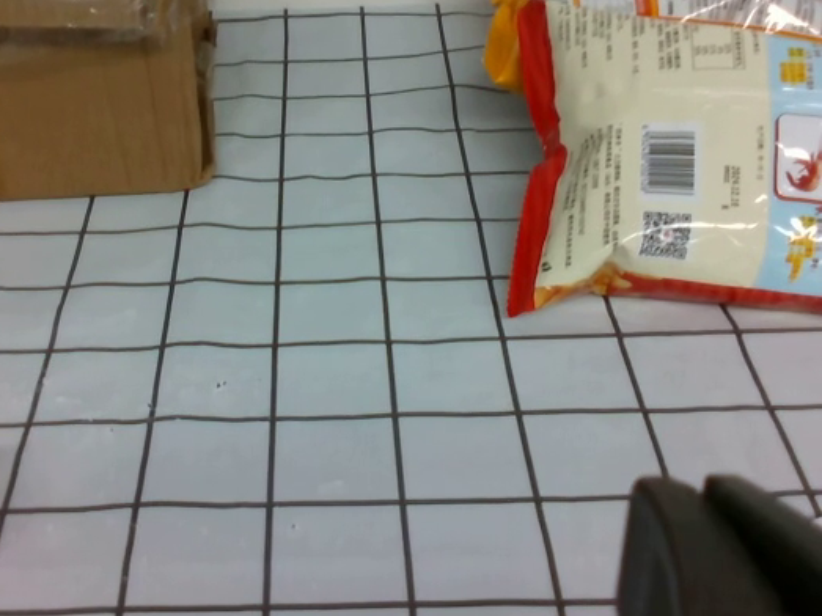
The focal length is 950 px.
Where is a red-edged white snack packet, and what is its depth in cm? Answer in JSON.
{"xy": [676, 184], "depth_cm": 39.5}
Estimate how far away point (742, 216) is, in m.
0.392
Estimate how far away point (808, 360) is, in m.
0.406
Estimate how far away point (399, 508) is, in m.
0.354
